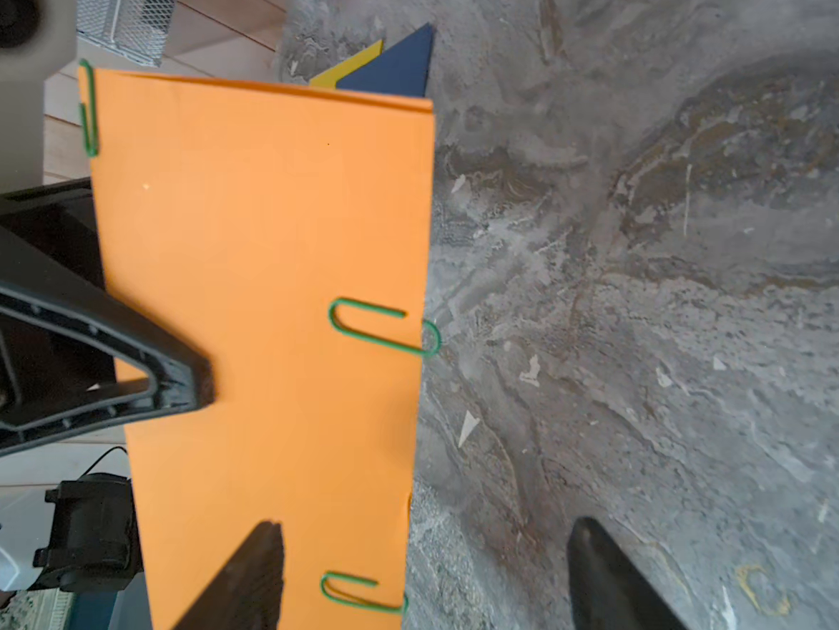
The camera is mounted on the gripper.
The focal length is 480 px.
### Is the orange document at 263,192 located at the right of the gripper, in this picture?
no

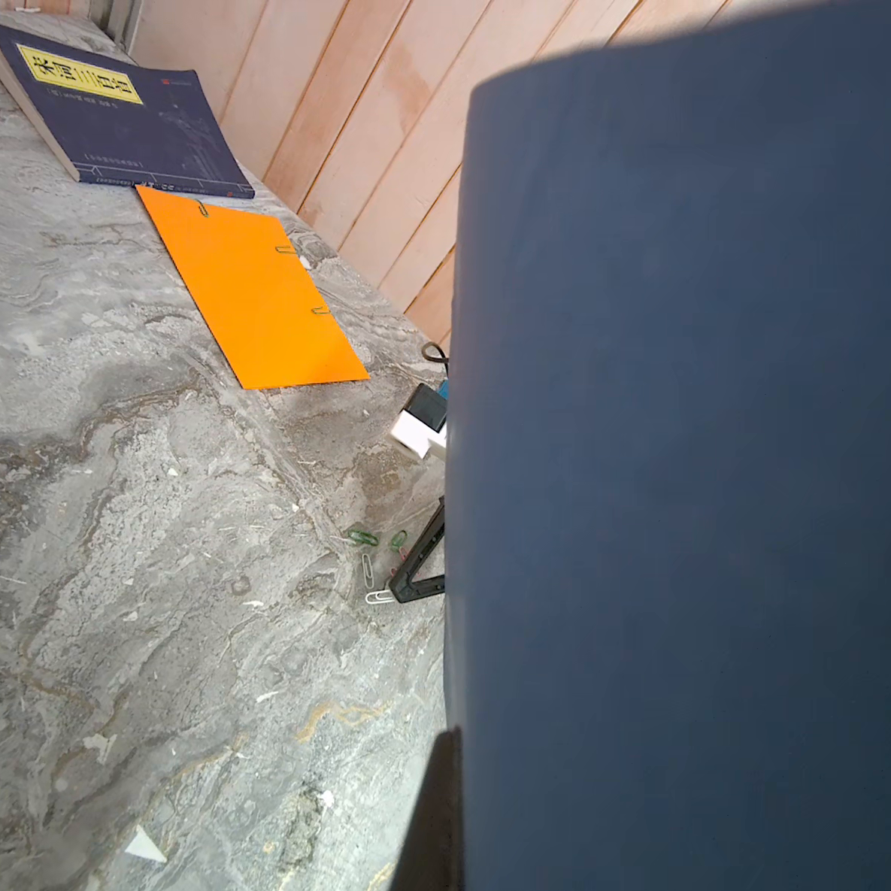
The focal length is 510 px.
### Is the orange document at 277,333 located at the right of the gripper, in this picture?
no

